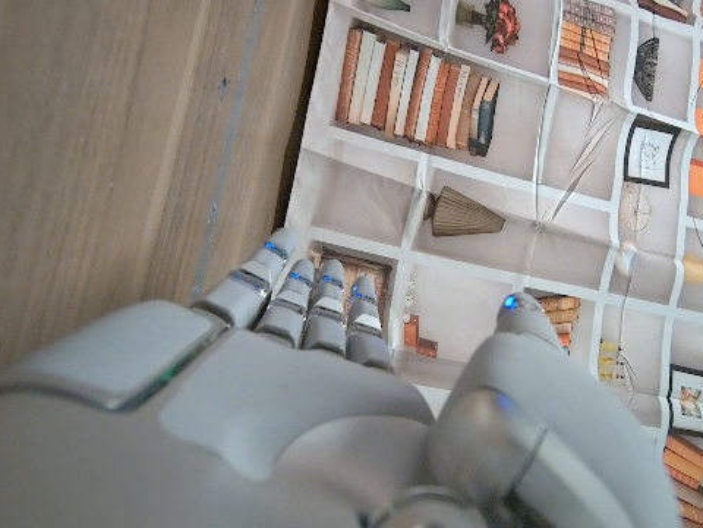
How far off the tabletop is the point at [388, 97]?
13.1 cm.
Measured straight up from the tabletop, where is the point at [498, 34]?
29.3 cm.
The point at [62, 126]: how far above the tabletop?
0.0 cm.
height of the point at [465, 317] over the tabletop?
32.1 cm.
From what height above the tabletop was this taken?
11.1 cm.
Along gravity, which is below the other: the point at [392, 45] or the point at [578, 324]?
The point at [392, 45].
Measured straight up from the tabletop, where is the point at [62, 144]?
0.0 cm.
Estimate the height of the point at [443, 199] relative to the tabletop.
24.6 cm.
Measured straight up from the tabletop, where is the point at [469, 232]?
30.2 cm.
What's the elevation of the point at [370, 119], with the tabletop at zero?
11.0 cm.
